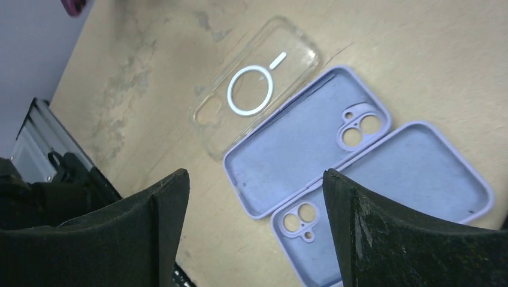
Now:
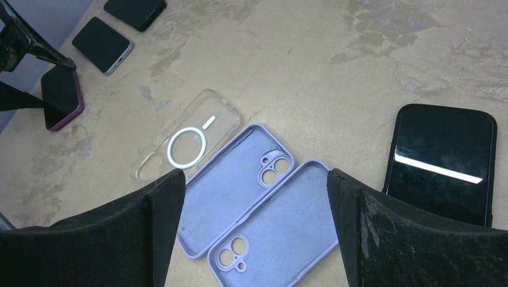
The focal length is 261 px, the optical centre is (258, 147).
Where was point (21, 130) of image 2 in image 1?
[83, 60]
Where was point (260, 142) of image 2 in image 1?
[344, 91]
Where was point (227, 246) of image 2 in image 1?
[294, 211]
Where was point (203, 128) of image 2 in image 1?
[270, 68]
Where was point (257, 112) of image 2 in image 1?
[343, 50]
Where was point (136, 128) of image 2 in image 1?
[193, 64]
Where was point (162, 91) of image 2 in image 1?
[222, 18]
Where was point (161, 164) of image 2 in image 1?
[220, 108]
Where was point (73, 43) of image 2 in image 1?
out of view
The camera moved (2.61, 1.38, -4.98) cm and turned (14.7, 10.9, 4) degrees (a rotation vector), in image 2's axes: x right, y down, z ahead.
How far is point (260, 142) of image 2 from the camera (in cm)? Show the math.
Same point in image 1: (344, 91)
Lens distortion: small
With the camera's turn undone = (344, 91) rotated by (-14.7, -10.9, -4) degrees = (289, 156)
Parallax in x = 289 - 260 = 29 px
Pixels from centre = 289 - 258 = 31 px
Depth = (focal length * move right - pixels from centre * move ahead) / parallax = (261 * 2.61 - 31 * (-4.98)) / 29 = (681.21 - (-154.38)) / 29 = 835.59 / 29 = 28.8 cm
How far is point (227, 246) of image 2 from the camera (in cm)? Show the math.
Same point in image 1: (294, 211)
Lens distortion: small
With the camera's turn undone = (294, 211) rotated by (-14.7, -10.9, -4) degrees = (252, 286)
Parallax in y = 286 - 246 = 40 px
Pixels from centre = 286 - 147 = 139 px
Depth = (focal length * move down - pixels from centre * move ahead) / parallax = (261 * 1.38 - 139 * (-4.98)) / 40 = (360.18 - (-692.22)) / 40 = 1052.4 / 40 = 26.3 cm
